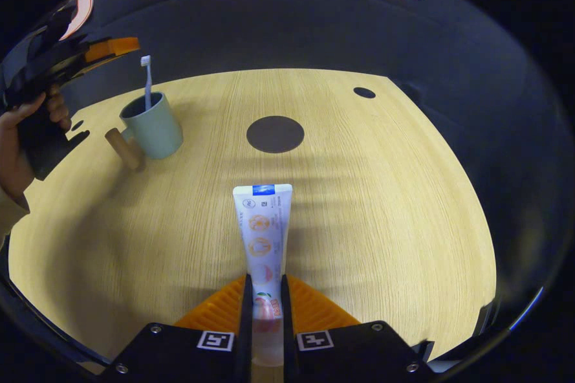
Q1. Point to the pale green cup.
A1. <152, 125>

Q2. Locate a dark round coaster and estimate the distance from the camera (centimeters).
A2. <275, 134>, 33 cm

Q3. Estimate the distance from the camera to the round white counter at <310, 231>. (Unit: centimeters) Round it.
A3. not in this picture

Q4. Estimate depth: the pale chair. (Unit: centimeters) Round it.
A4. no pale chair visible

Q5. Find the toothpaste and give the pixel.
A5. <263, 228>

